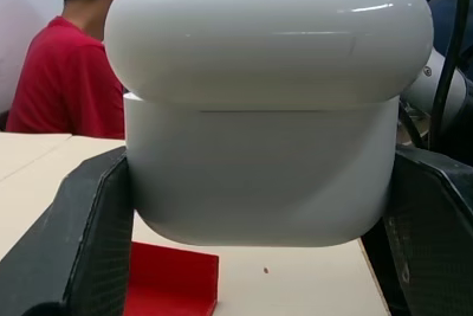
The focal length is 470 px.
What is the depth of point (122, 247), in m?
0.08
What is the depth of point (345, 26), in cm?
7.1
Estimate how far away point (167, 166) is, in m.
0.09
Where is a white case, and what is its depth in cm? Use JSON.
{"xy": [264, 159], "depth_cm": 8.5}
